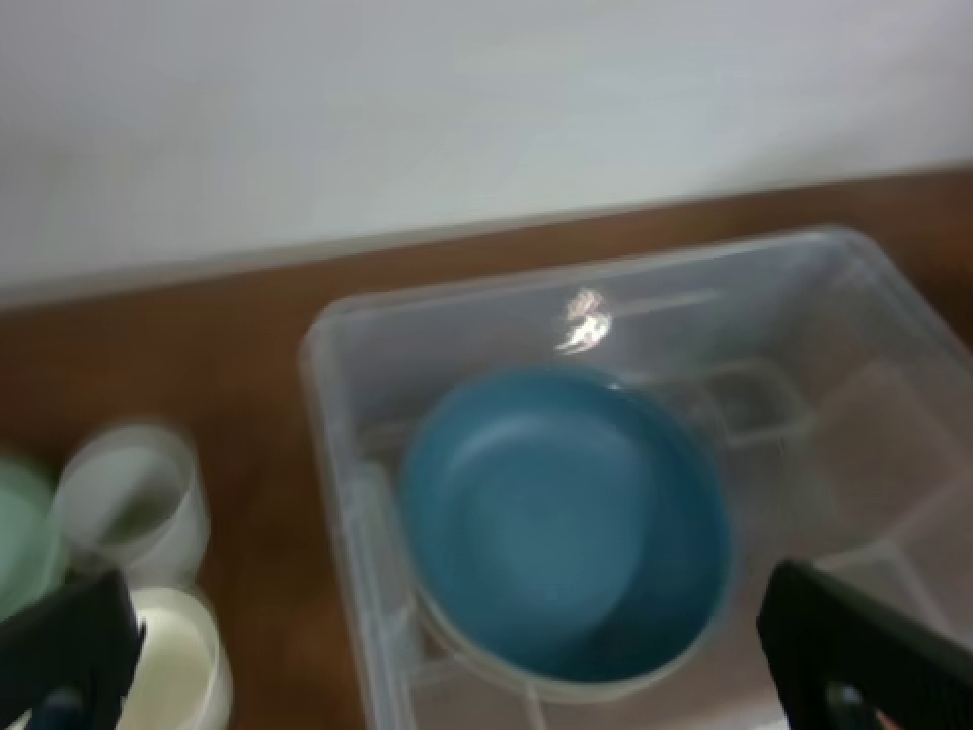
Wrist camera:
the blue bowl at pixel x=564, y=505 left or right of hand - Right.
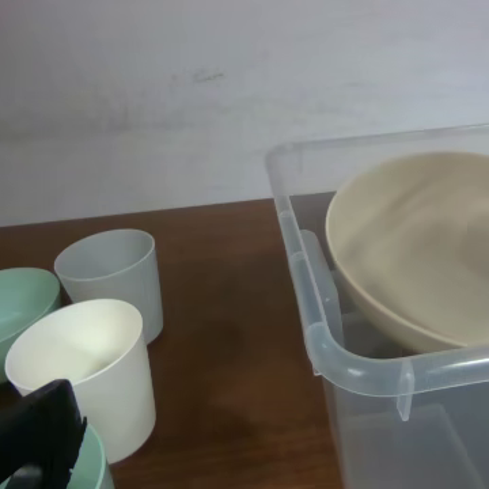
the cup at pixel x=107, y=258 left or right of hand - Left.
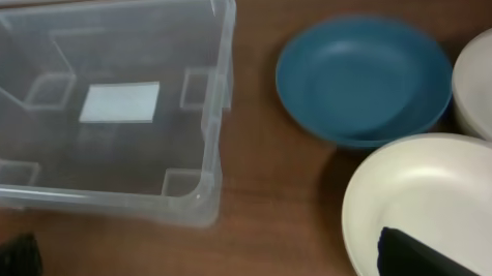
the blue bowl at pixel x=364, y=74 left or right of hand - Right.
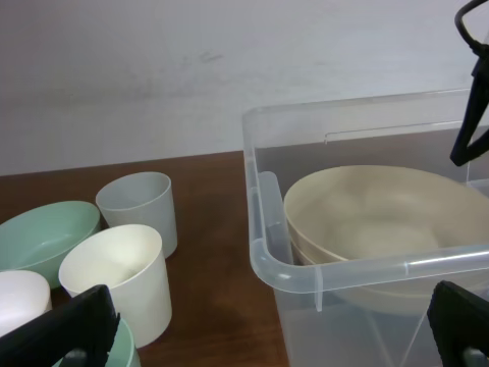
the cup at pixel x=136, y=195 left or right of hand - Left.
